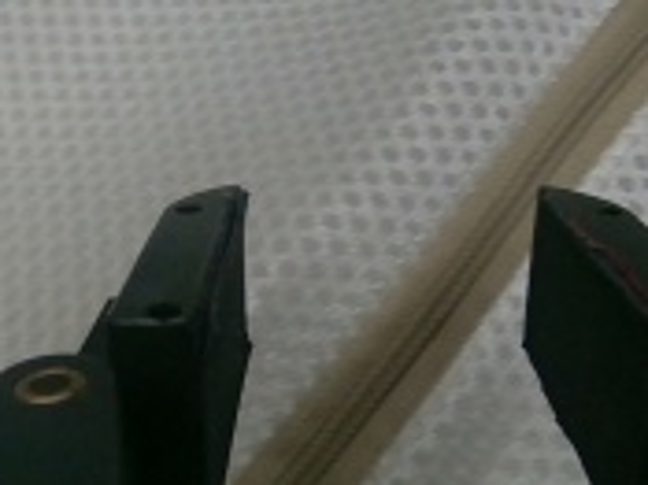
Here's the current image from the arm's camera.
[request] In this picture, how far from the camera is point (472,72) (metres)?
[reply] 0.151 metres
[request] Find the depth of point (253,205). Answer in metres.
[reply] 0.139 metres
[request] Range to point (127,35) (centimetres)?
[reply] 16.6 centimetres
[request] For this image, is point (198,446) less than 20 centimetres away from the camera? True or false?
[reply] True
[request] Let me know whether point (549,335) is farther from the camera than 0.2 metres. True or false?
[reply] False
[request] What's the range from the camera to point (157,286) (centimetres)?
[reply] 7.8 centimetres
